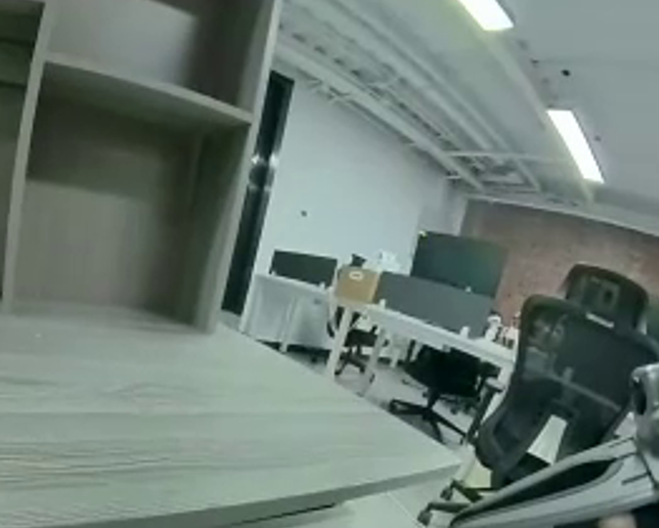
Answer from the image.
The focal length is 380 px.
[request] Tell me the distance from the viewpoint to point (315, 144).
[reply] About 407 cm from the camera.
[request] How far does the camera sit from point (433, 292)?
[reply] 251 cm from the camera.
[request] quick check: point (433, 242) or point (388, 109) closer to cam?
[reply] Point (433, 242), by the look of it.
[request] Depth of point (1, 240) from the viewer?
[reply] Looks like 37 cm.
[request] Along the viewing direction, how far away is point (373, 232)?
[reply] The camera is 472 cm from point (373, 232).
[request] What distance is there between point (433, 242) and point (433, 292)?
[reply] Straight line: 39 cm.
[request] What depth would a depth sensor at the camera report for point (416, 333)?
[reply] Somewhere near 247 cm.
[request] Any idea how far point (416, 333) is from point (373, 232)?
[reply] 238 cm or so.
